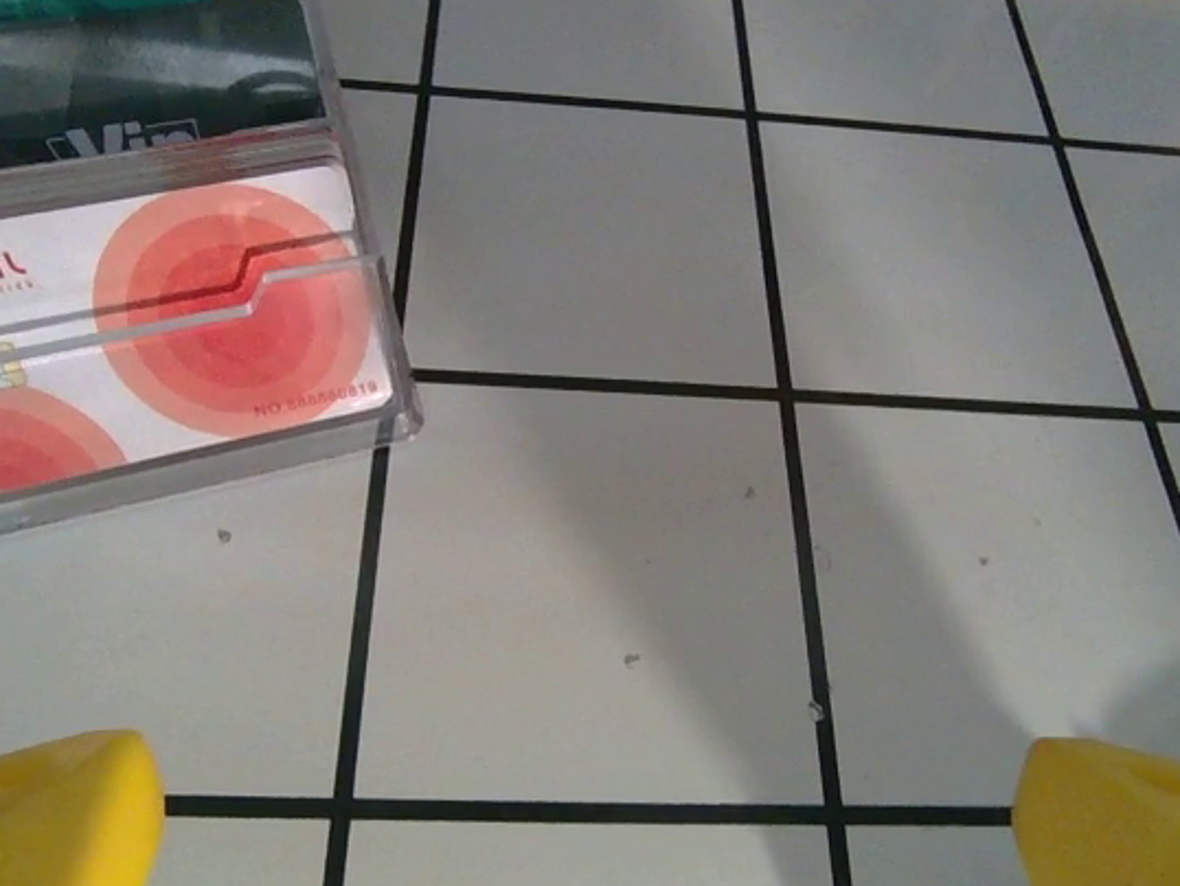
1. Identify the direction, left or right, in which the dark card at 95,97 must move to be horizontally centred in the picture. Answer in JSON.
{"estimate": "right"}
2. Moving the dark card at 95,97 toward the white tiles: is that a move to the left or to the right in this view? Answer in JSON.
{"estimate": "right"}
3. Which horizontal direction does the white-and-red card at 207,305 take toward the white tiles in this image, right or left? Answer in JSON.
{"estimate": "right"}
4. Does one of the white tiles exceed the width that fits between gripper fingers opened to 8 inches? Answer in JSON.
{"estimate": false}
